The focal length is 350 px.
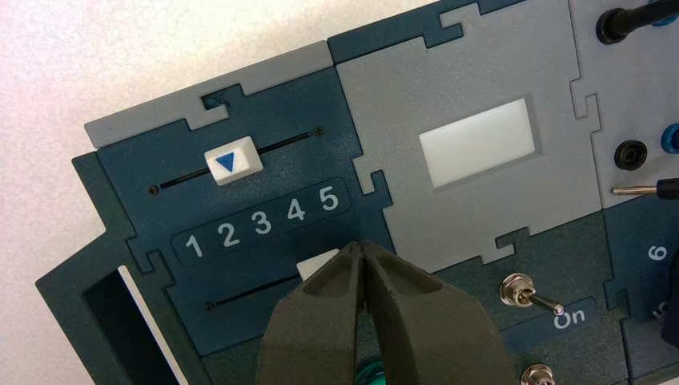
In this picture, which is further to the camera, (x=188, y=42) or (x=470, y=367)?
(x=188, y=42)

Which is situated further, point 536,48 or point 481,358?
point 536,48

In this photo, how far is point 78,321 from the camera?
147mm

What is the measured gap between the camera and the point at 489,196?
15.5 cm

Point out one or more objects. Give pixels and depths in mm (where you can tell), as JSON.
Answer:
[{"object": "bottom slider", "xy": [316, 265]}, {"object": "white window", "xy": [477, 142]}, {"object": "top slider", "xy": [231, 160], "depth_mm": 125}]

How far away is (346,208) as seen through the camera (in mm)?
148

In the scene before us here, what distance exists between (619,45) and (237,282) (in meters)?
0.192

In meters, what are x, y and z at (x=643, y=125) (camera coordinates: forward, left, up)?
(0.154, -0.137, 0.031)

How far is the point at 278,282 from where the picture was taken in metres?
0.152

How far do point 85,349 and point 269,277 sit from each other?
8.6 centimetres

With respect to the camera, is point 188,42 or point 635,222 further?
point 188,42

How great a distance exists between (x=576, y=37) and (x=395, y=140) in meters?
0.087

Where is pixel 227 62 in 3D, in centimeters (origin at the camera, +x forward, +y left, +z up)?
(21.2, 6.9, 8.2)

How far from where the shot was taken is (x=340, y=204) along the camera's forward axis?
0.148 meters

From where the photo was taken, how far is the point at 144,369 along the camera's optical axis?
166mm

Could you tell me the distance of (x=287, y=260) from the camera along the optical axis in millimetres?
150

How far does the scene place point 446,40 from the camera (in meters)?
0.139
